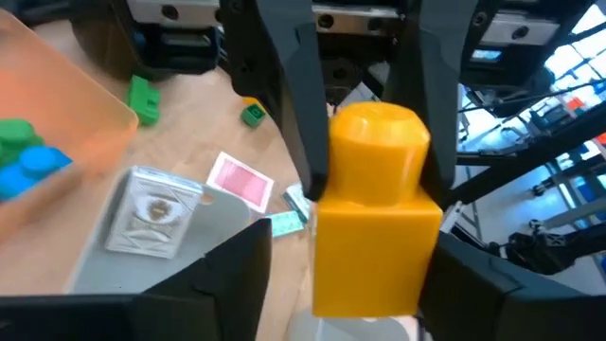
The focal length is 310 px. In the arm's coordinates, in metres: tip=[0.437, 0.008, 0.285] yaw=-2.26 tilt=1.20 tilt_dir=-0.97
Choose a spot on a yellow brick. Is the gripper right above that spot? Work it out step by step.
Yellow brick: pixel (375, 210)
Where the gripper would land: (333, 227)
Error right in the image ~ -0.012 m (as if seen from straight overhead; perspective puts the point's pixel right of the landing spot)
Error up in the image ~ -0.017 m (as if seen from straight overhead; perspective puts the point's pixel above the landing spot)
Image right, in the arm's axes = (cos(yaw), sin(yaw)) = (cos(-2.26), sin(-2.26)) = (-0.636, -0.772)
Image up, in the arm's axes = (-sin(yaw), cos(yaw)) = (0.772, -0.636)
Move = error right * image right + error up * image up = -0.012 * (-0.636, -0.772) + (-0.017) * (0.772, -0.636) = (-0.005, 0.020) m
Target = tip + move = (0.437, 0.008) + (-0.005, 0.020) = (0.432, 0.028) m
Distance to move = sqrt((-0.005)**2 + 0.020**2) = 0.021 m
Lined up (within 0.02 m)? 0.021 >= 0.02, so no
